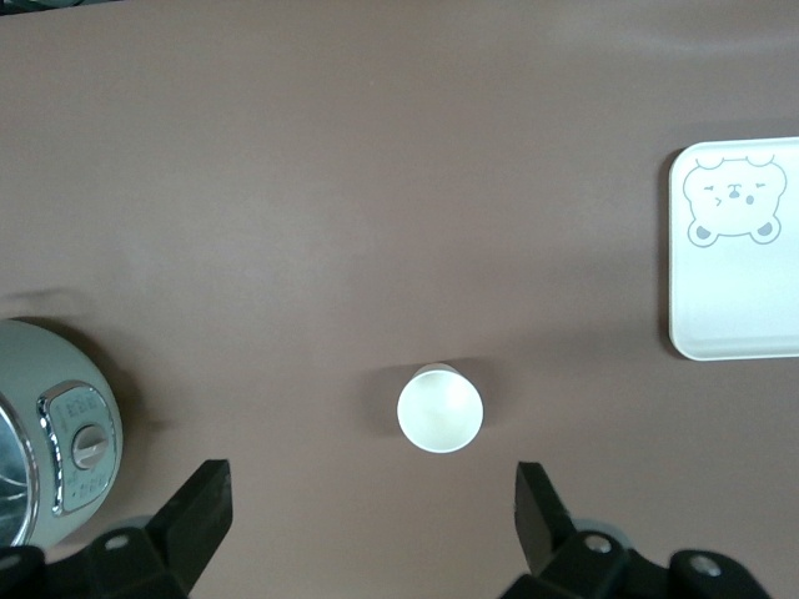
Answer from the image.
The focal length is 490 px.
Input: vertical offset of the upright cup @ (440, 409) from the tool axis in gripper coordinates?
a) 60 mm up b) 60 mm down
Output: b
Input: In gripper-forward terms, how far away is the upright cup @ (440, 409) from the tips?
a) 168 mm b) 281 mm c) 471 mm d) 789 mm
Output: b
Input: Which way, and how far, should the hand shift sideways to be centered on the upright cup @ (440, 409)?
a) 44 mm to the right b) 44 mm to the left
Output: a
